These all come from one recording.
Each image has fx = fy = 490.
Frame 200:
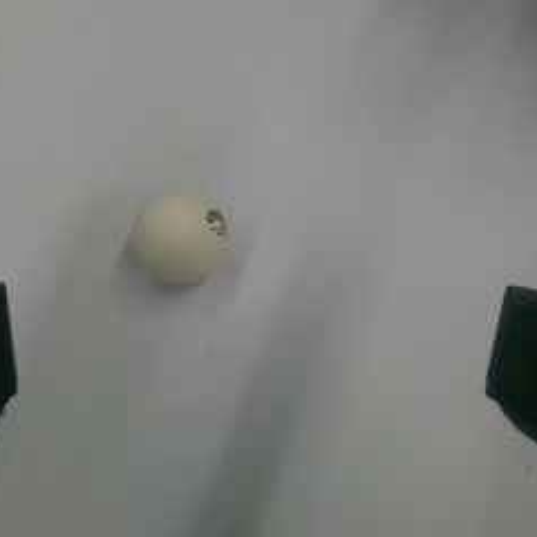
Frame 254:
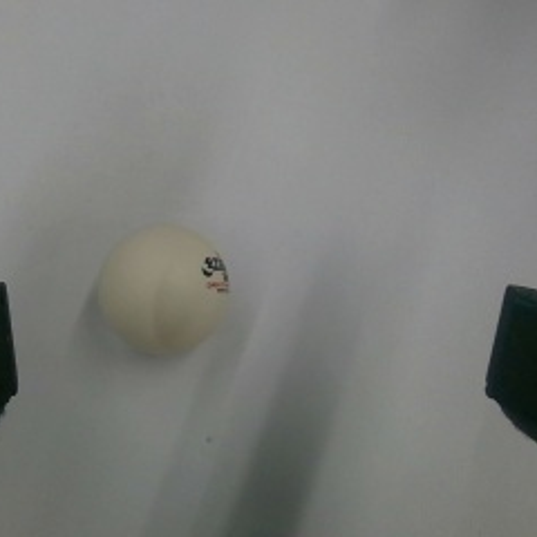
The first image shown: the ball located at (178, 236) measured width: 3.7 centimeters
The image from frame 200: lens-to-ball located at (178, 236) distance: 19.5 centimeters
